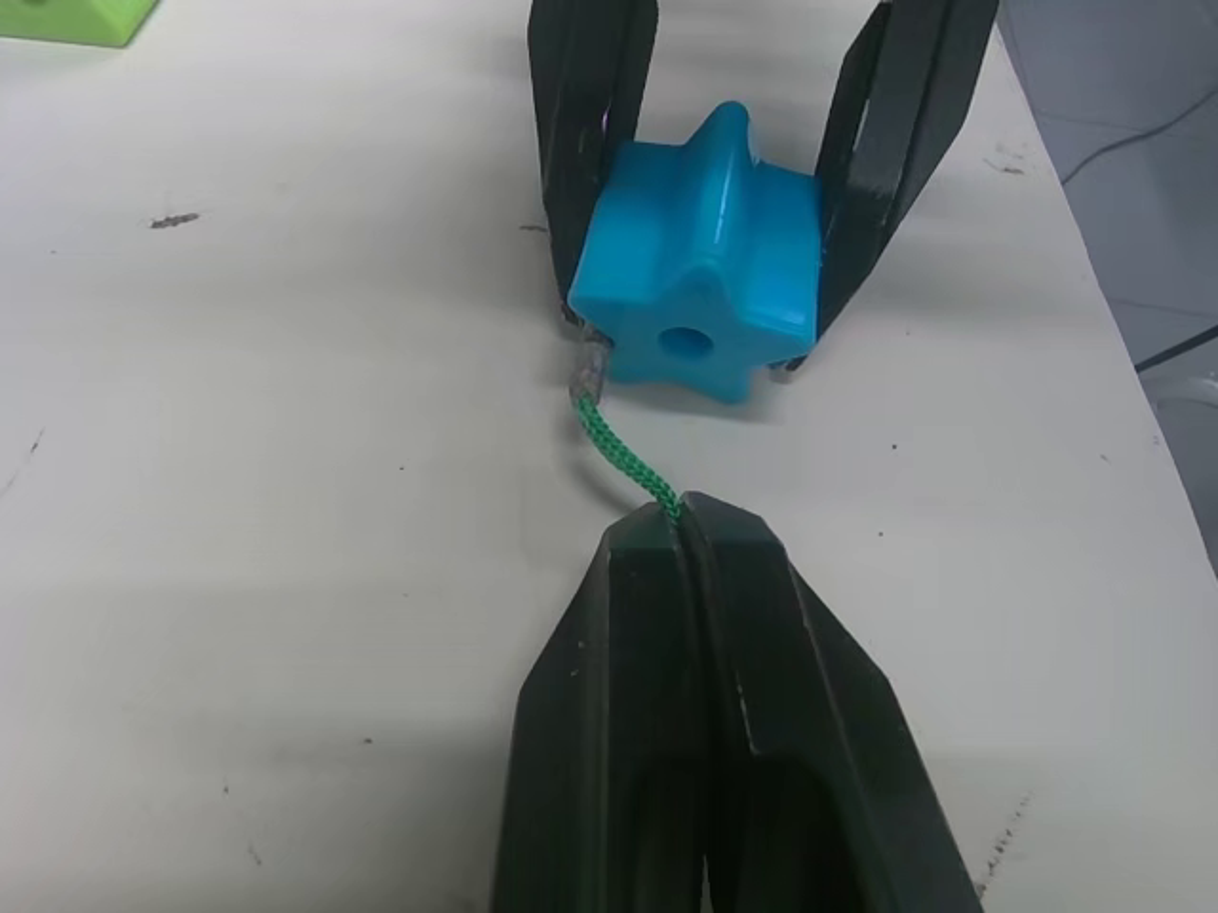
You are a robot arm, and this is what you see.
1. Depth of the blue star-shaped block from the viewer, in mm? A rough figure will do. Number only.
93
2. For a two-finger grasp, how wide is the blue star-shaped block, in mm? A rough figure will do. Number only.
32
